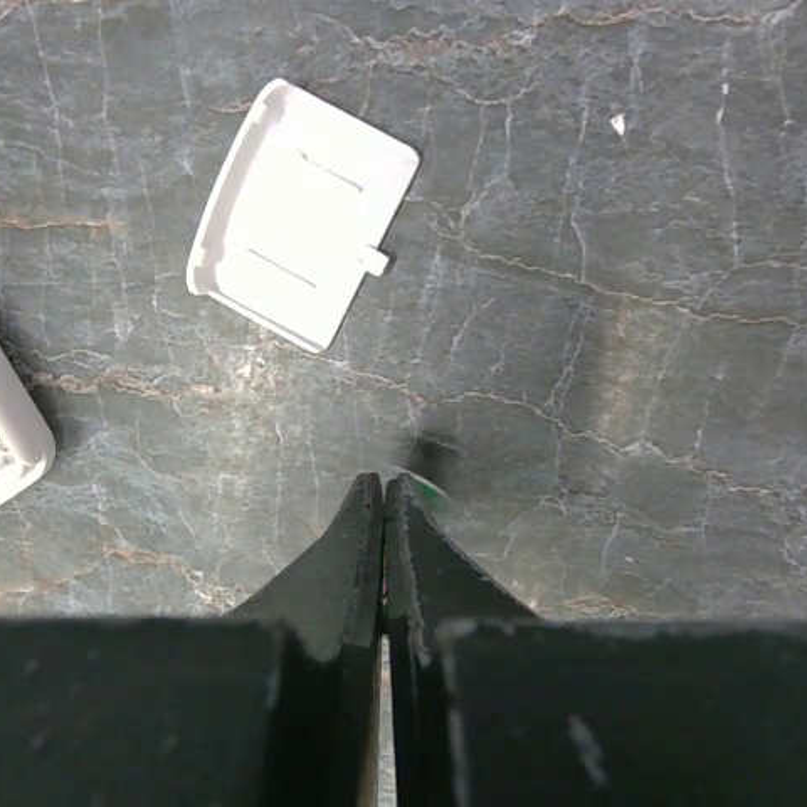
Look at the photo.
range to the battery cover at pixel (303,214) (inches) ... 6.2
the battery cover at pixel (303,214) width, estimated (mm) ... 40
